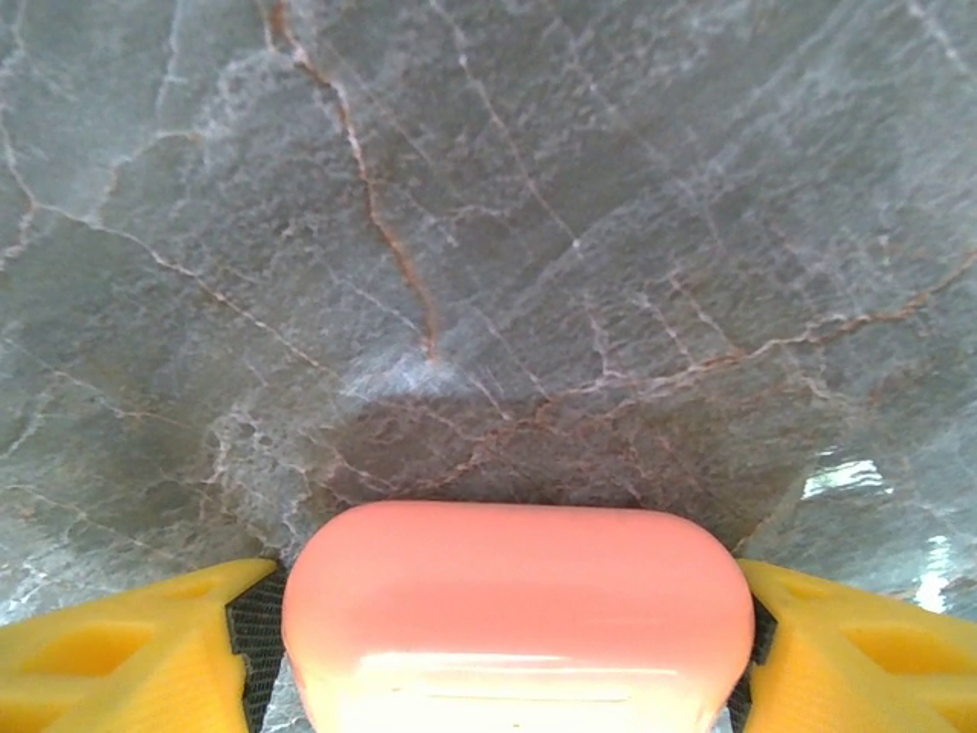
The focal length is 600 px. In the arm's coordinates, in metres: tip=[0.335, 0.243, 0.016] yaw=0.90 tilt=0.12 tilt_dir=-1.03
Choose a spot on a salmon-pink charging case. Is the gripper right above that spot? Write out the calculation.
Salmon-pink charging case: at (519, 611)
Where the gripper would land: (497, 586)
Offset right in the image ≈ 0.004 m
Offset up in the image ≈ 0.018 m, after correcting for the viewing angle (in raw pixels, the point is below the landing spot)
Image right, in the arm's axes = (cos(yaw), sin(yaw)) = (cos(0.90), sin(0.90)) = (0.622, 0.783)
Image up, in the arm's axes = (-sin(yaw), cos(yaw)) = (-0.783, 0.622)
Move = offset right * image right + offset up * image up = 0.004 * (0.622, 0.783) + 0.018 * (-0.783, 0.622) = (-0.012, 0.014) m
Target = tip + move = (0.335, 0.243) + (-0.012, 0.014) = (0.323, 0.257) m
Distance to move = sqrt((-0.012)^2 + 0.014^2) = 0.018 m
Lined up (within 0.02 m)? 0.018 < 0.02, so yes
